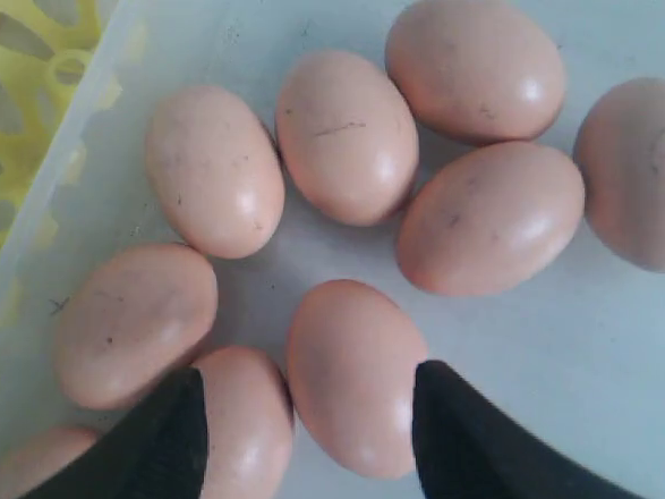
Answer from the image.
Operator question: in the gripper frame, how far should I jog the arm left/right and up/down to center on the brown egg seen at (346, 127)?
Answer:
right by 13 mm, up by 50 mm
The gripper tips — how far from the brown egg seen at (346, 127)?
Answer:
84 mm
